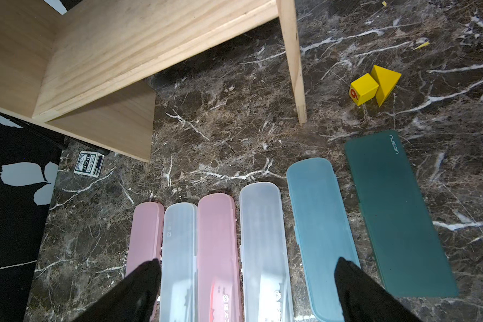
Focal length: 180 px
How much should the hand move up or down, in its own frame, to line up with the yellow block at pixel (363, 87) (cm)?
Up 6.1cm.
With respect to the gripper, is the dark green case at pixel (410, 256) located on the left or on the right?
Right.
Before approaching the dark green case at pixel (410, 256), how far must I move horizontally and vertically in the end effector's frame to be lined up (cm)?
Right 20.3cm / down 10.6cm.
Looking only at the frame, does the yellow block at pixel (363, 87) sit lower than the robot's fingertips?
No.
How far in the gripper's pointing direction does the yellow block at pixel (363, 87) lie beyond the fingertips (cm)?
~24.8cm.
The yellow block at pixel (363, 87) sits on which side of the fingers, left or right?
Right.
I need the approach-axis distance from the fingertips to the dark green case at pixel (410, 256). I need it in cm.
~9.2cm.
